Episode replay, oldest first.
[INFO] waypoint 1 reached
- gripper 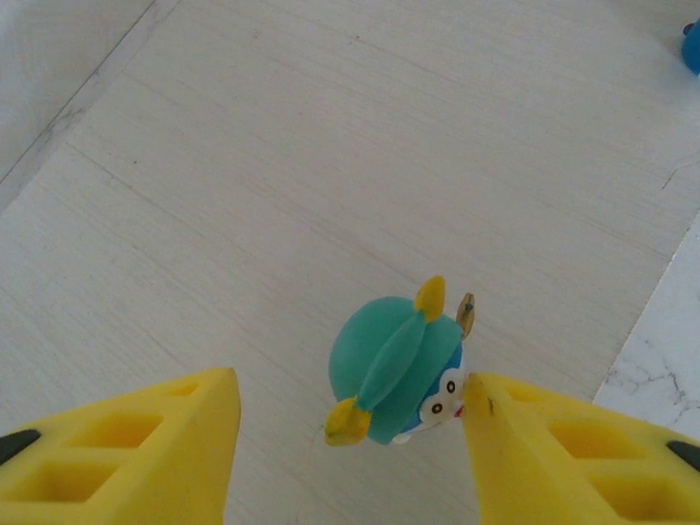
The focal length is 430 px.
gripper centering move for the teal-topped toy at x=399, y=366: 0.8 centimetres to the right, then 1.9 centimetres up
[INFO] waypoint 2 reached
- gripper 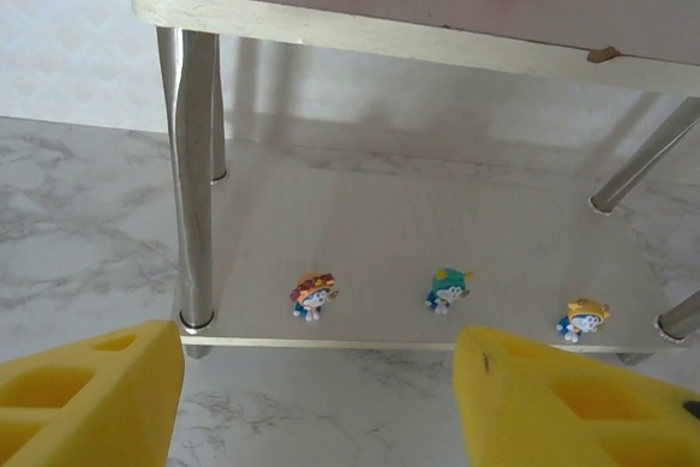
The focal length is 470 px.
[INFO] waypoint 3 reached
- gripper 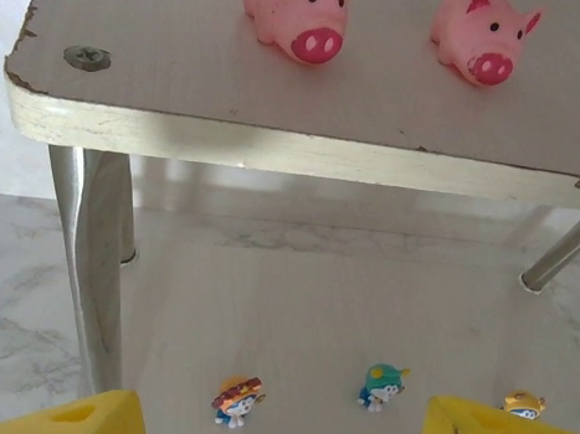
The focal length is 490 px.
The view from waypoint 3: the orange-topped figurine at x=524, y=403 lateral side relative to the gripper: Right
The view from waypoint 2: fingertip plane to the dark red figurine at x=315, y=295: 22.1 centimetres
